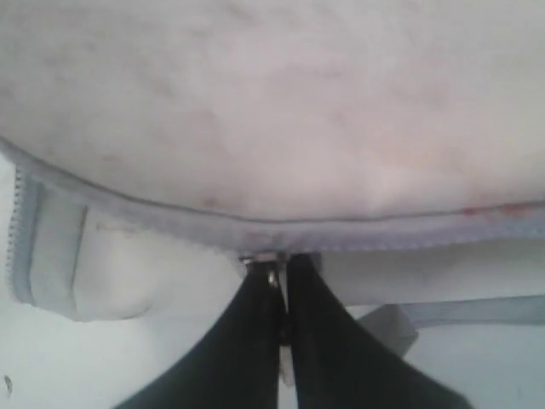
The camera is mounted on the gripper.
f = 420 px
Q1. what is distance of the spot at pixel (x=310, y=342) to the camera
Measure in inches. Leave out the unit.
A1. 3.0

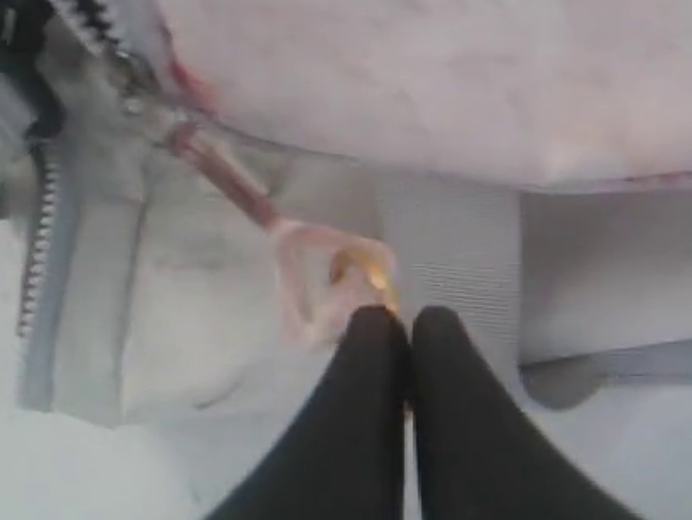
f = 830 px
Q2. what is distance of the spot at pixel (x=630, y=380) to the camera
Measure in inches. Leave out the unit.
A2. 11.6

